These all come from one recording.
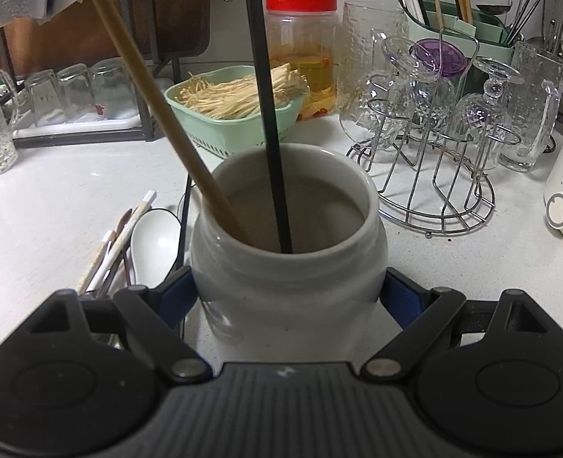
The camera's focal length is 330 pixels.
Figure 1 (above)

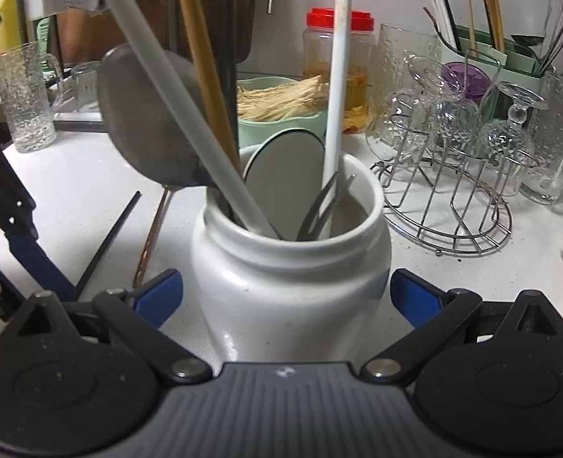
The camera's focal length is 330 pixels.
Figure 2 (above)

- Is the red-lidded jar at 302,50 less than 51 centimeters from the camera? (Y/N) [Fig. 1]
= Y.
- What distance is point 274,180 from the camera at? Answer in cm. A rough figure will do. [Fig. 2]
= 12
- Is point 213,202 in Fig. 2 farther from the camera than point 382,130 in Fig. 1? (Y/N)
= N.
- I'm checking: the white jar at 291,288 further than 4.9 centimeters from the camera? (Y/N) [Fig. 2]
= Y.
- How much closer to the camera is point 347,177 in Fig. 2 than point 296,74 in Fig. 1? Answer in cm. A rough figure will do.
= 19
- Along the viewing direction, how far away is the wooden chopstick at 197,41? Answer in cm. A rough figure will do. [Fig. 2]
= 9
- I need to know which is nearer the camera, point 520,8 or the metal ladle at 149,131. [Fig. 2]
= metal ladle at 149,131
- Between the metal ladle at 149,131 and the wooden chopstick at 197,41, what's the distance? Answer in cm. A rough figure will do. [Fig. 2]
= 3
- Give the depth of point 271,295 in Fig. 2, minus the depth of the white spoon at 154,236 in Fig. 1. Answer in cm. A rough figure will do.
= -16
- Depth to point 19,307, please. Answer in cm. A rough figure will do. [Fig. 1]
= 21
